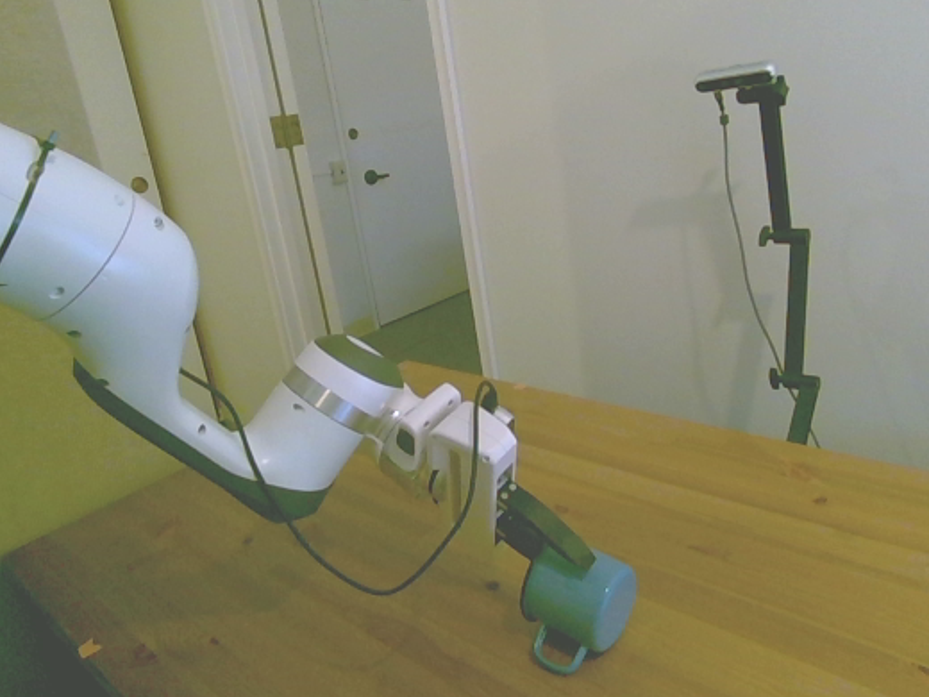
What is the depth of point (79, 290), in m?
0.461
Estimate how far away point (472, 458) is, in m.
0.626
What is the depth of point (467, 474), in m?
0.650
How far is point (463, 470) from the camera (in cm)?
65.1
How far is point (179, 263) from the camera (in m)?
0.502
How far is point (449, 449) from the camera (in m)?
0.653
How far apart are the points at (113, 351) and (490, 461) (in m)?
0.305
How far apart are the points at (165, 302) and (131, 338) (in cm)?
3.3
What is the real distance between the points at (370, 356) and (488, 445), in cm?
14.1
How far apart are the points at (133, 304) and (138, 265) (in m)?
0.028
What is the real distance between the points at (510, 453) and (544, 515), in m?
0.064
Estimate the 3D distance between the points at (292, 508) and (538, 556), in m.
0.230
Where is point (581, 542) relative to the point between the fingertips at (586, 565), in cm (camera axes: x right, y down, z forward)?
-0.6, -2.5, -1.0
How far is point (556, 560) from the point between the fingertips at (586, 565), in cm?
3.3
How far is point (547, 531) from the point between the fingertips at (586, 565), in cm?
5.0
